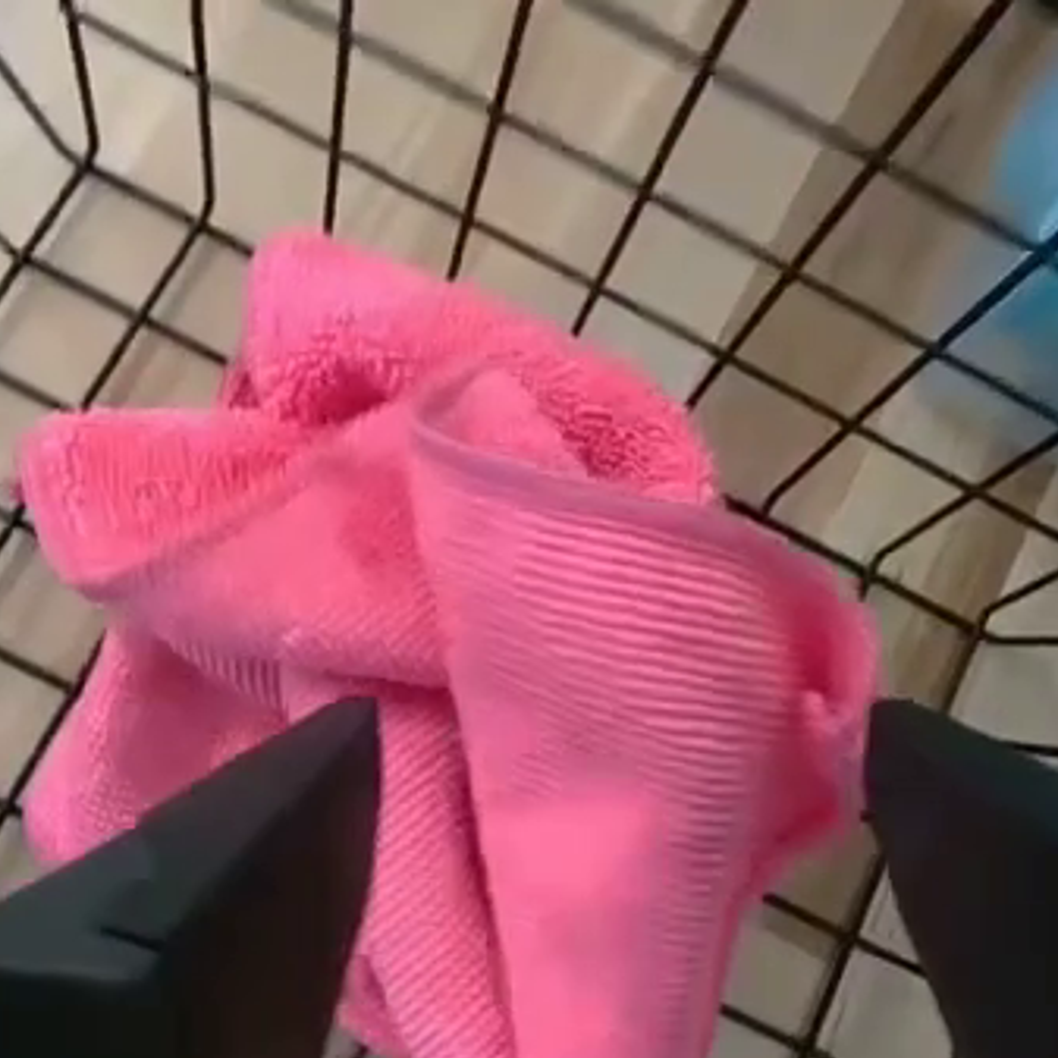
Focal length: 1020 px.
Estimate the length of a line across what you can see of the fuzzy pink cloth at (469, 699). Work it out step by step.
Physical span ~ 14.6 cm
Edge pixels: (47, 421), (760, 891)
Span in the image = sqrt((760 - 47)**2 + (891 - 421)**2) = 854 px
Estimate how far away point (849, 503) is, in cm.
24.2
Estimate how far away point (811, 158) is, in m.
0.258
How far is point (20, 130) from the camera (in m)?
0.230
